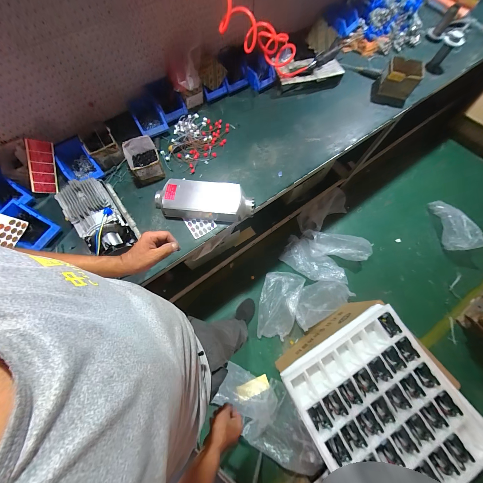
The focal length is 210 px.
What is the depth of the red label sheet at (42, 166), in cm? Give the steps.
Opposite edges: (38, 140), (46, 194)
True size: about 20.5 cm
Apparent size = sqrt((46 - 38)^2 + (194 - 140)^2) = 55 px
Distance = focal length * true size / apparent size = 210 * 20.5 / 55 = 78.3 cm
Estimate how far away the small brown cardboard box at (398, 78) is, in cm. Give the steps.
Opposite edges: (406, 58), (397, 99)
True size: about 20.5 cm
Apparent size = sqrt((406 - 397)^2 + (99 - 58)^2) = 42 px
Distance = focal length * true size / apparent size = 210 * 20.5 / 42 = 102.5 cm
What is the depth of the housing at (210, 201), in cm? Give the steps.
Opposite edges: (154, 196), (254, 205)
True size: about 38.3 cm
Apparent size = sqrt((254 - 154)^2 + (205 - 196)^2) = 100 px
Distance = focal length * true size / apparent size = 210 * 38.3 / 100 = 80.4 cm
